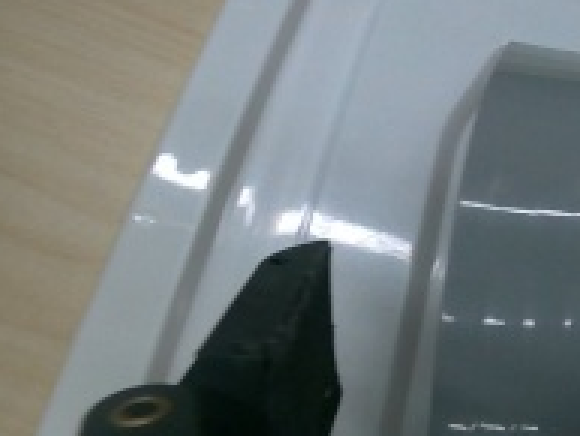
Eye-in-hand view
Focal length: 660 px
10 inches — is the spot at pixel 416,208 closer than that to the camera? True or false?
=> true
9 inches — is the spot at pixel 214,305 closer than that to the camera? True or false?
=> true
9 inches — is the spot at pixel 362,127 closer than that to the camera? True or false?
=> true
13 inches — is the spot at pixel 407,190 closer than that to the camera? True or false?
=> true
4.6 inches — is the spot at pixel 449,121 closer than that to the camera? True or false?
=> false
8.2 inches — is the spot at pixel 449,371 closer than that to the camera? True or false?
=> true
